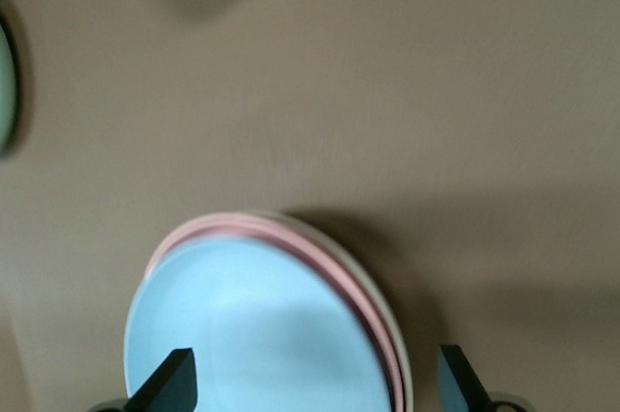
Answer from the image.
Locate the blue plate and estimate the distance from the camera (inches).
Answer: (258, 352), 10.6 inches
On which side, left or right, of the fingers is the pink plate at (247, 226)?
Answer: Left
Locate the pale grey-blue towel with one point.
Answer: I'd need a view that shows the pale grey-blue towel, and this one doesn't.
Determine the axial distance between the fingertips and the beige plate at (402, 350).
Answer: Approx. 2.5 inches
